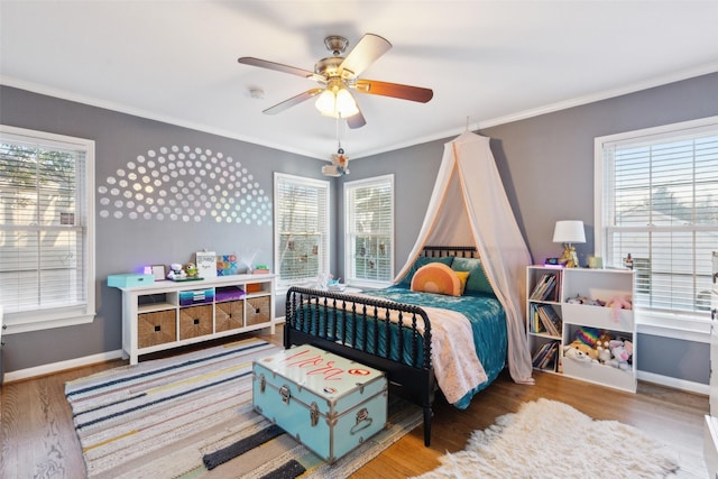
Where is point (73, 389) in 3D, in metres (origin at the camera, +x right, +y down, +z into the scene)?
(-2.39, 1.26, 2.80)

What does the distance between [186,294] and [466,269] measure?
10.0 feet

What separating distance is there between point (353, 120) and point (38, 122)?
2.91m

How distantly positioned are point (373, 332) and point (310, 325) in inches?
27.8

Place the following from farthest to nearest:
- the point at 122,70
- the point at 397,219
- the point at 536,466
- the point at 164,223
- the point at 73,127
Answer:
the point at 397,219 > the point at 164,223 > the point at 73,127 > the point at 122,70 > the point at 536,466

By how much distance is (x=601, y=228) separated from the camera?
125 inches

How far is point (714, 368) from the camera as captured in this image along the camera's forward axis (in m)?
1.50

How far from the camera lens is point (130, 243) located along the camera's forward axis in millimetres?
3600

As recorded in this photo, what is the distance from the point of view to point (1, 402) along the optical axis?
2.60 m

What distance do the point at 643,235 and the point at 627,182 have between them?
51cm

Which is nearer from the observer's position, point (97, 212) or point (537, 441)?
point (537, 441)

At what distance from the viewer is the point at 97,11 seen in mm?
2027

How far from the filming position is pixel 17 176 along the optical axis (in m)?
3.02

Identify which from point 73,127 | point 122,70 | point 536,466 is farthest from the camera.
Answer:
point 73,127

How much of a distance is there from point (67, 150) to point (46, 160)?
7.7 inches

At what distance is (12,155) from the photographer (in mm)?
3006

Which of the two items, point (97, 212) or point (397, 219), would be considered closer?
point (97, 212)

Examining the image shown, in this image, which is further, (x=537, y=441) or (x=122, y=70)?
(x=122, y=70)

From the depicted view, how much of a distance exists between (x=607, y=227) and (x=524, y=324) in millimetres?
1217

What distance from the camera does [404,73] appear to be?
9.13 feet

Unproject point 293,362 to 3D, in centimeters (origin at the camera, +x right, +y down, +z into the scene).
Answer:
(-47, 88, 238)

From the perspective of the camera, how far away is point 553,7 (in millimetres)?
1995

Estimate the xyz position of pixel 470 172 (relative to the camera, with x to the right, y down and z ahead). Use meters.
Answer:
(1.16, -0.70, 3.49)
